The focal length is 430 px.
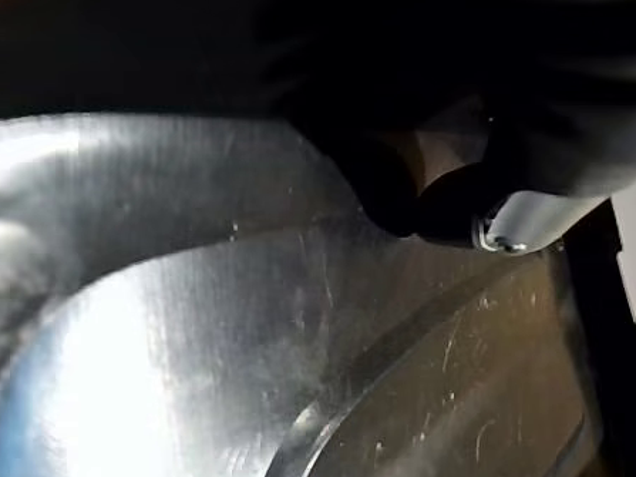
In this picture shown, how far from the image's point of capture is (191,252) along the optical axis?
81mm

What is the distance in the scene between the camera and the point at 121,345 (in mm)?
73

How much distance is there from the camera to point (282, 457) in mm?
89

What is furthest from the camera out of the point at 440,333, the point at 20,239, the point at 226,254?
the point at 440,333

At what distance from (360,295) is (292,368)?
0.025 metres

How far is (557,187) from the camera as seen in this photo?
7.6cm

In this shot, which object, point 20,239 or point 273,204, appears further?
point 273,204

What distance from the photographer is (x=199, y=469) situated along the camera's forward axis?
79 mm

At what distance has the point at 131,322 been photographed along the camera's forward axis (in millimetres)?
74

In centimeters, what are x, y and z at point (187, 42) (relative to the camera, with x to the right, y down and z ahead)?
(-2.2, -3.2, 7.5)

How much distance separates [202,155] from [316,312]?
0.141 feet

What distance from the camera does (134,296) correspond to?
7.4cm

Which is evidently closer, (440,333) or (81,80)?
(81,80)

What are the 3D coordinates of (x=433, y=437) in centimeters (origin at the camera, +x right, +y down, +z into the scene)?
(3.2, 5.6, 11.8)

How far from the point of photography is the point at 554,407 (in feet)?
0.500

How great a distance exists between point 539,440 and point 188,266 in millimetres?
135

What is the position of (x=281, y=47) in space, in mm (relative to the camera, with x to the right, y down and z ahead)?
(-7, -33, 80)

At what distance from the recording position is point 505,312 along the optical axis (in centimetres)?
14.2

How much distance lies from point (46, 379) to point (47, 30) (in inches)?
2.07

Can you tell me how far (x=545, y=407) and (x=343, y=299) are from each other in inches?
3.82

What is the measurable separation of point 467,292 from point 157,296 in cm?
9.1

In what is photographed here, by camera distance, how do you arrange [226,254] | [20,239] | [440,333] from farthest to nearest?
1. [440,333]
2. [226,254]
3. [20,239]
